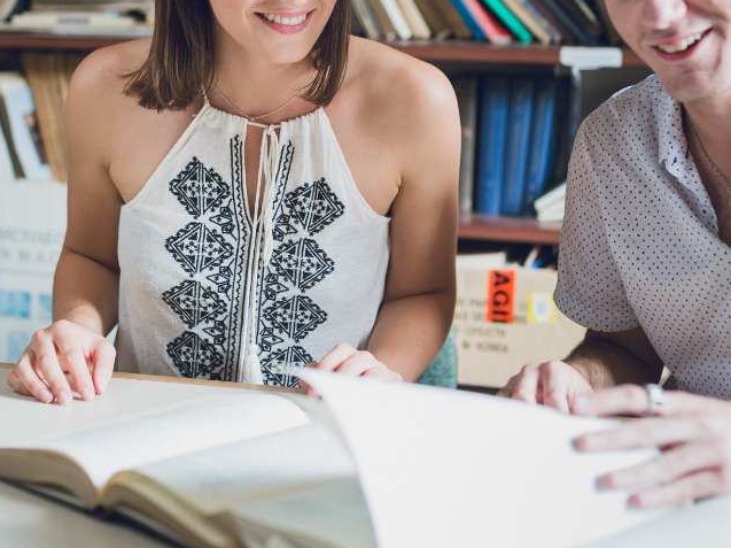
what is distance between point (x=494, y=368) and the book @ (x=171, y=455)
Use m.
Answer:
1.11
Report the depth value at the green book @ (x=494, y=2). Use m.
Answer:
2.37
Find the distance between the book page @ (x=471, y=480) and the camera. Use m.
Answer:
1.17
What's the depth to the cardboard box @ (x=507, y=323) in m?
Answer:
2.34
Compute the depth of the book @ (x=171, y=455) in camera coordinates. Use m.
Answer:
1.29
